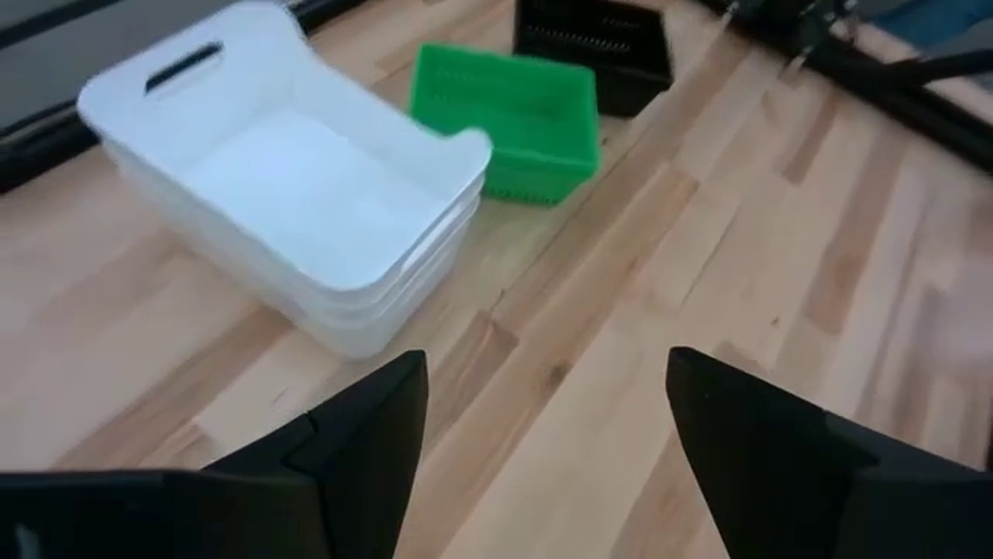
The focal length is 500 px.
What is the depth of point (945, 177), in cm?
58.6
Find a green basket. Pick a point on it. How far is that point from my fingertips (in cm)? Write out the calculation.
Where the fingertips would meet: at (548, 372), depth ≈ 11.0 cm
Green basket: at (522, 98), depth ≈ 46.3 cm
Ahead = object depth - fingertip depth = 46.3 - 11.0 = 35.3 cm
Right of the fingertips ≈ 0.9 cm
Down from the fingertips ≈ -19.1 cm
Straight-line distance = sqrt(ahead^2 + right^2 + down^2) = sqrt(35.3^2 + 0.9^2 + (-19.1)^2) = 40.1 cm
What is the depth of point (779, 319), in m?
0.441
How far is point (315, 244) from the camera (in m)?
0.342
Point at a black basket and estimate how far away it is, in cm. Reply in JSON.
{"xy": [598, 33], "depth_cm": 51.4}
